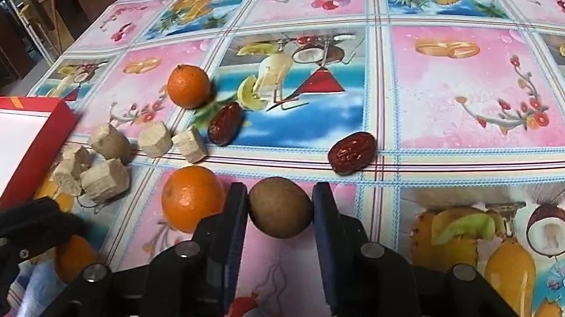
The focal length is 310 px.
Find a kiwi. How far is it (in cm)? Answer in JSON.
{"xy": [279, 204], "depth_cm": 11.0}
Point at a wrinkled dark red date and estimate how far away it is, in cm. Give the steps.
Location: (354, 152)
Edge pixels: (330, 164), (376, 141)
Size in pixels = sqrt((376 - 330)^2 + (164 - 141)^2) = 51 px
Physical size: about 2.6 cm
Distance = focal length * physical size / size in pixels = 310 * 2.6 / 51 = 15.8 cm
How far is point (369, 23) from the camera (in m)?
0.252
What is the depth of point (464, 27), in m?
0.222
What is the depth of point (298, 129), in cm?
19.0
